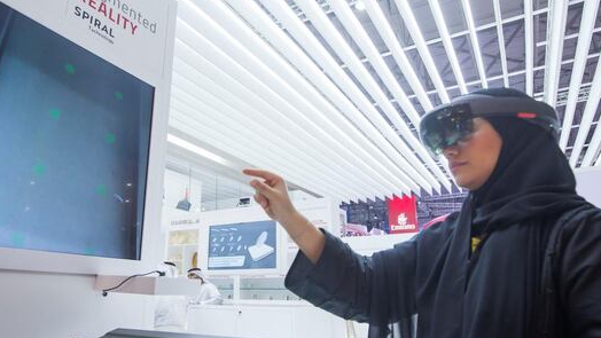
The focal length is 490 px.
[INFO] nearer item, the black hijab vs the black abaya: the black abaya
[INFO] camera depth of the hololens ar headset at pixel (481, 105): 104.1 cm
